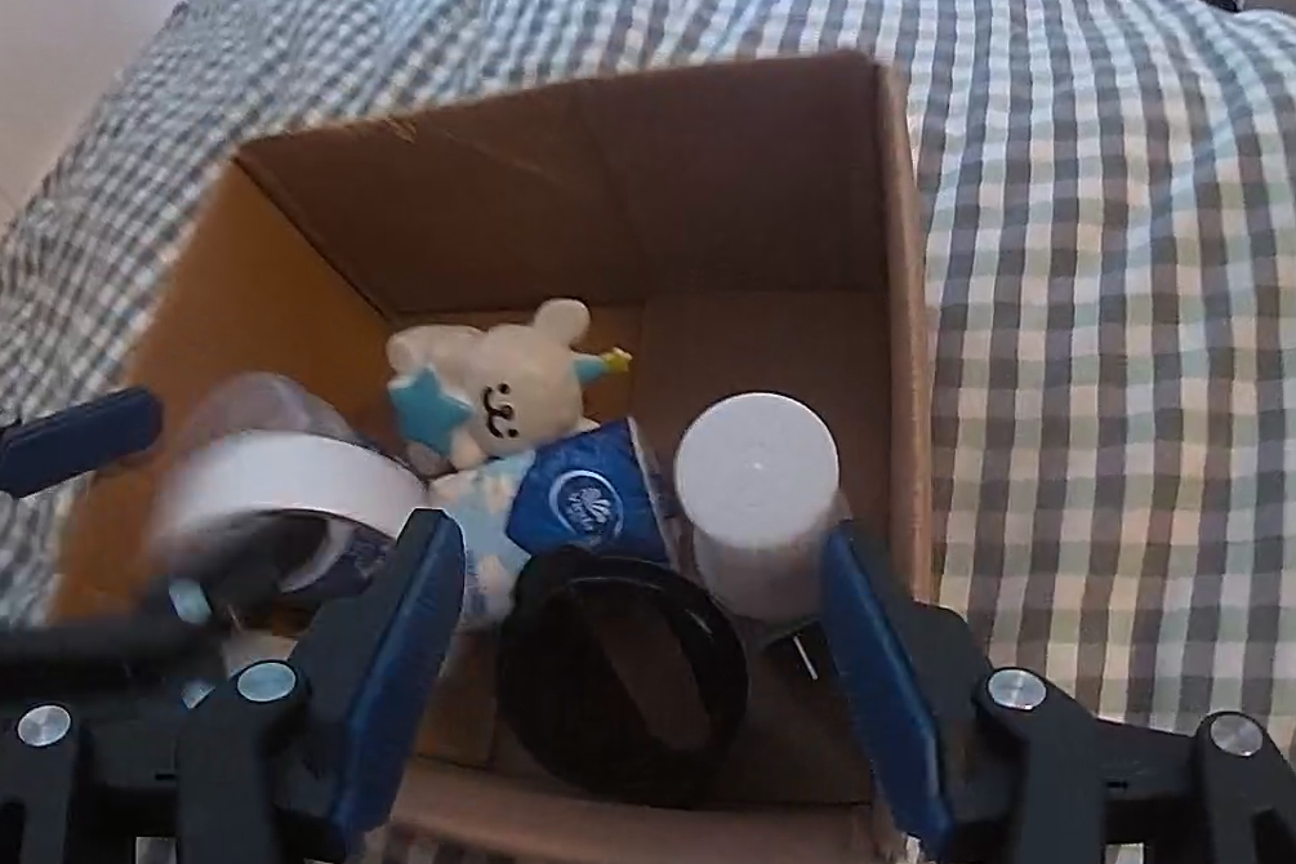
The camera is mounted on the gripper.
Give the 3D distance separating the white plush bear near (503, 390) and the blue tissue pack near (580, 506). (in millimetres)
Roughly 44 millimetres.
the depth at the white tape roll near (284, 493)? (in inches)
Roughly 7.1 inches.
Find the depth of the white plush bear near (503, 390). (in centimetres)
Roughly 24.6 centimetres.
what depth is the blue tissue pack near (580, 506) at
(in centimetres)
Roughly 23.3 centimetres.
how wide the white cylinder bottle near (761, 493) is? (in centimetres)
Roughly 3.0 centimetres.
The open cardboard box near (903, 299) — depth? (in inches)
Roughly 6.1 inches.
